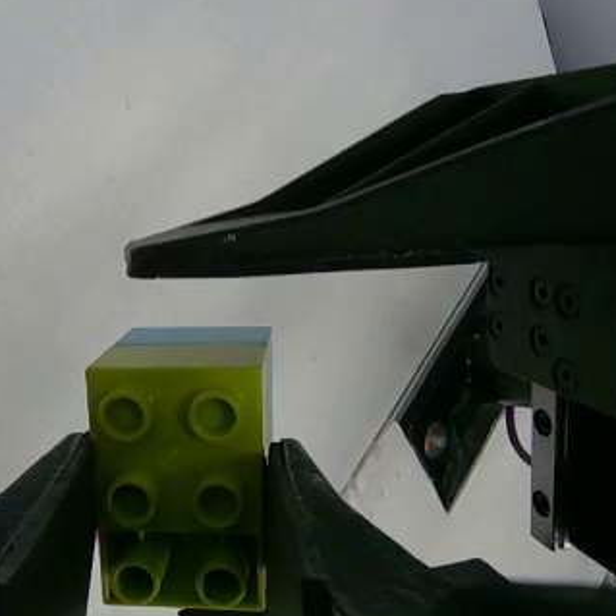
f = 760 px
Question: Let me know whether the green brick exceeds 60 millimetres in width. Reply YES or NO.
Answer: NO.

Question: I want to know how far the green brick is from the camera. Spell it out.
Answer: One hundred thirty-one millimetres.

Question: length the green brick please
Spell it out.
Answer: Fifty-one millimetres.

